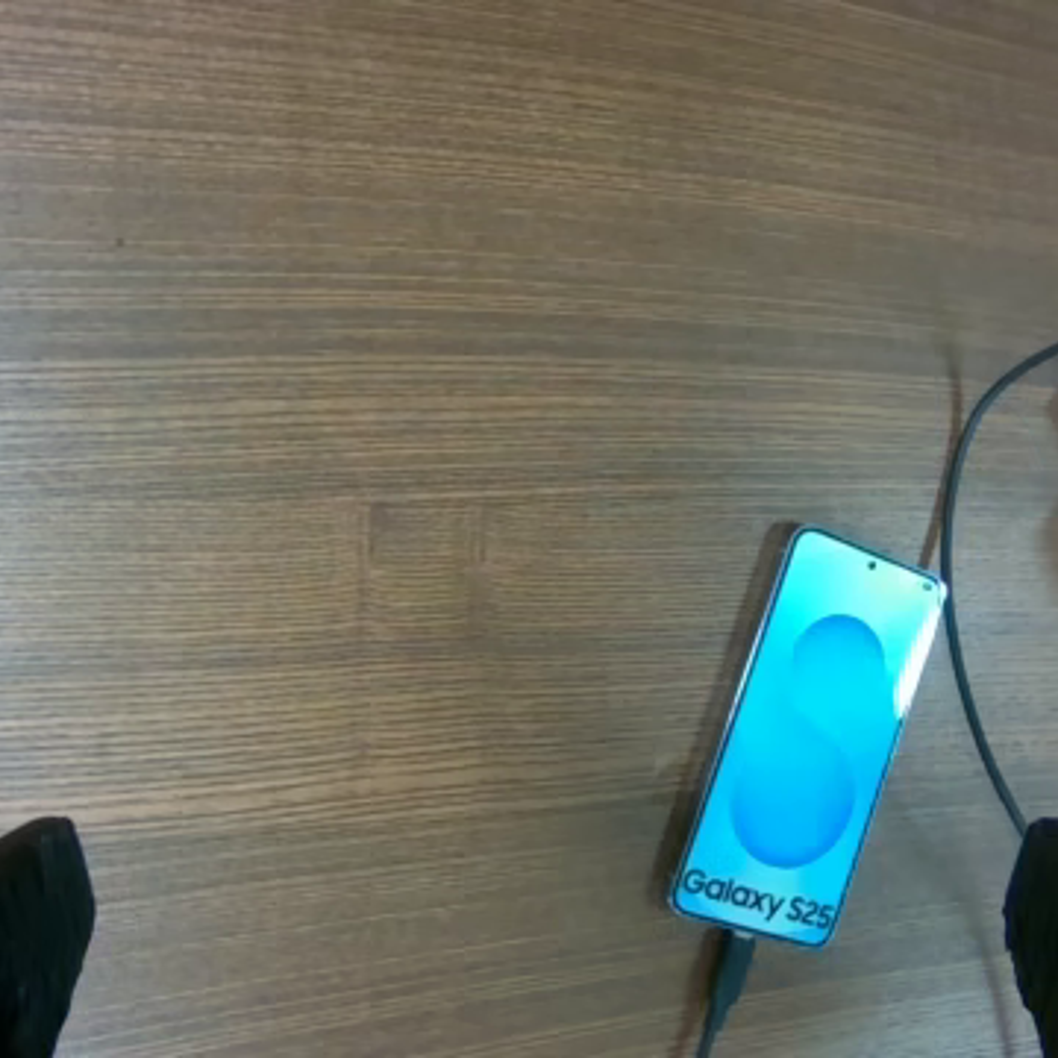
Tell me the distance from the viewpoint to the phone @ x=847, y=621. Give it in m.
0.350 meters
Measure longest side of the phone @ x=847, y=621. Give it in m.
0.146 meters
